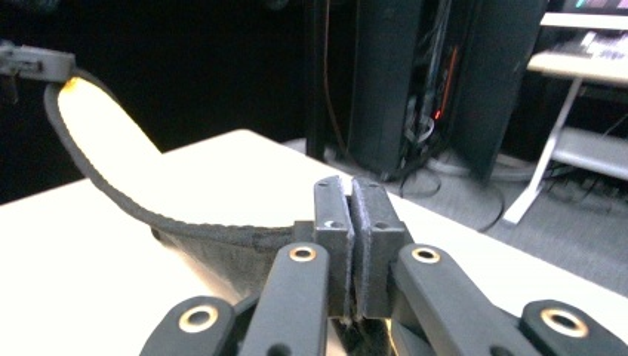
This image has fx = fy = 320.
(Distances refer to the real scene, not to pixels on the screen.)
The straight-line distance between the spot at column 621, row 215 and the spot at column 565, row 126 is fifty-nine centimetres.
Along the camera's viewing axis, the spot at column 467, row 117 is one hundred ninety-six centimetres out.
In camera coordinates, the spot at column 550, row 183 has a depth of two hundred four centimetres.
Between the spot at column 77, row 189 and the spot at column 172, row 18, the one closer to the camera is the spot at column 77, row 189.
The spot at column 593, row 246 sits one hundred fifty-five centimetres from the camera.
